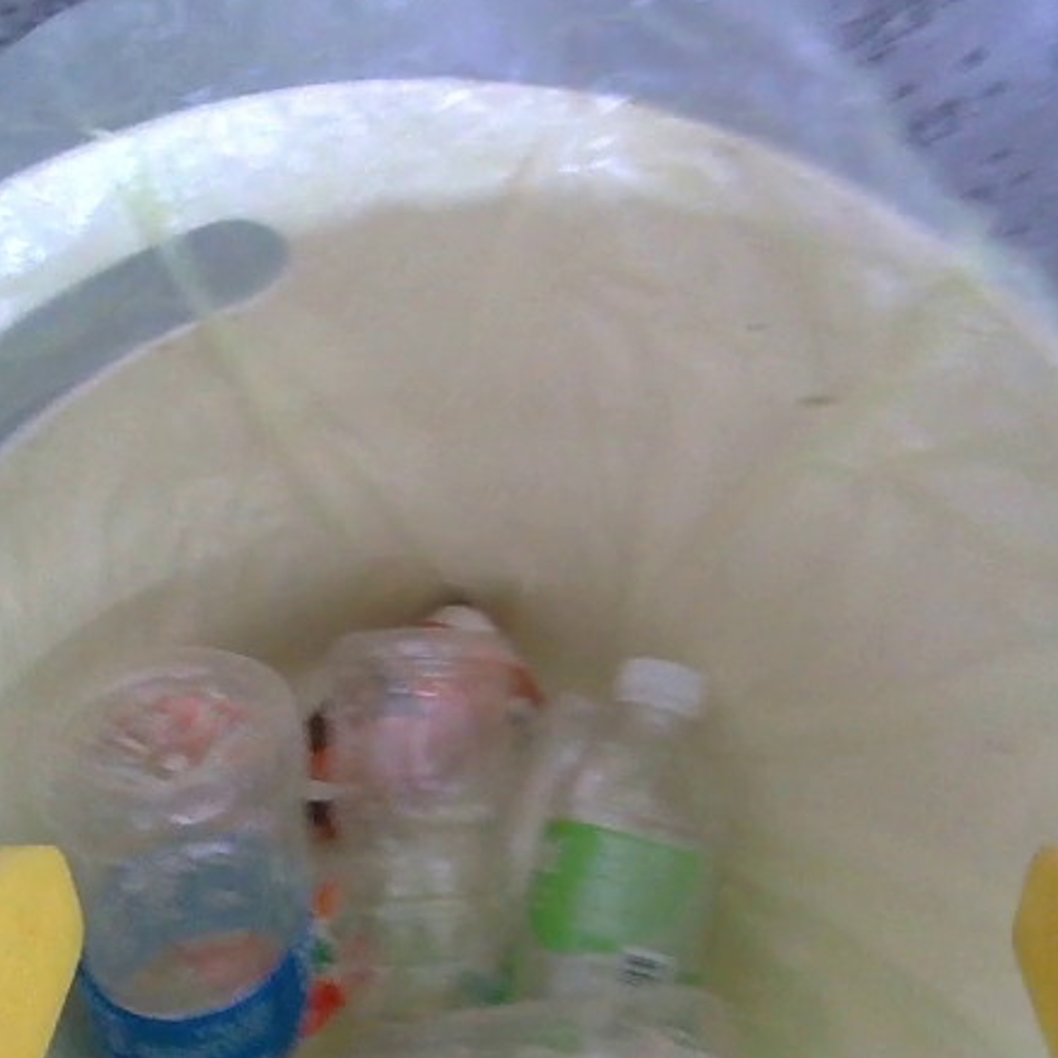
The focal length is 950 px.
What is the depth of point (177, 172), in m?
0.181
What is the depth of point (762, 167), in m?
0.191
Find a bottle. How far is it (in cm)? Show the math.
Position in the image: (624, 863)
Opposite edges: (547, 822), (707, 840)
Apparent size = √((707 − 547)² + (840 − 822)²) = 161 px
Actual size ≈ 5.5 cm
Distance from the camera = focal length × actual size / apparent size = 950 × 5.5 / 161 = 32.5 cm
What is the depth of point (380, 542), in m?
0.322
